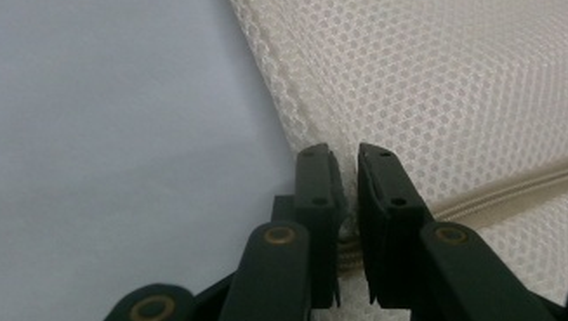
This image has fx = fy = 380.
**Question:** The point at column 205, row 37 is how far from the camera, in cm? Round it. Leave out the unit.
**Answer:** 12

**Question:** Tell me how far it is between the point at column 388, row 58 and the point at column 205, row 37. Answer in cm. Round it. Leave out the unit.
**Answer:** 6

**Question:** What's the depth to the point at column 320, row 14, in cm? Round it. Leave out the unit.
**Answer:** 13

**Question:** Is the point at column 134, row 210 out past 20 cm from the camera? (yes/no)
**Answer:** No.

